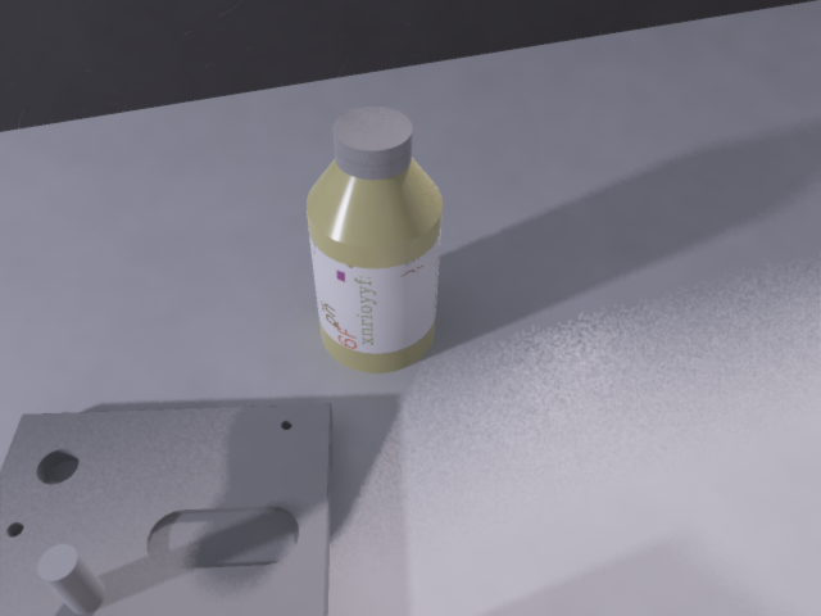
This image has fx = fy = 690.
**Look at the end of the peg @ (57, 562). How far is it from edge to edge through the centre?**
1.2cm

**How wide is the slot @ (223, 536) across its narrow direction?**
2.3cm

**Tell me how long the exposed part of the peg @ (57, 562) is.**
2.9cm

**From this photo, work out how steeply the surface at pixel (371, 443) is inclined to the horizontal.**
0°

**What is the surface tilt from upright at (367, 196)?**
34°

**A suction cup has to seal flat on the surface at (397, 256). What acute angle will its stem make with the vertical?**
90°

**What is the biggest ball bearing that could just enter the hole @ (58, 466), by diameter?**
1.6cm

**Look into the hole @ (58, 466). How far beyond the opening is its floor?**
0.9cm

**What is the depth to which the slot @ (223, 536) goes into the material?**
0.3cm

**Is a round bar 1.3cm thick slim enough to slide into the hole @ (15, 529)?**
No

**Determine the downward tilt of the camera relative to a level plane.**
47°

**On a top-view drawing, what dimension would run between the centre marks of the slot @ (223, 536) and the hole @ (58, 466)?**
7.6cm

